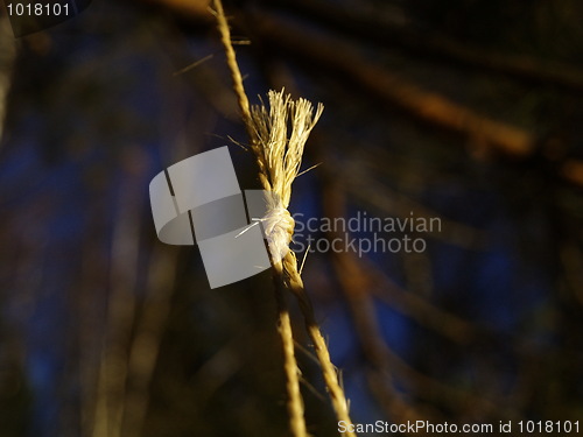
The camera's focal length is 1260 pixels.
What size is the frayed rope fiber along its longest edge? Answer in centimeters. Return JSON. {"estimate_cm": 4.0}
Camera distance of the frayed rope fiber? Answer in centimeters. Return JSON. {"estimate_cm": 29.1}
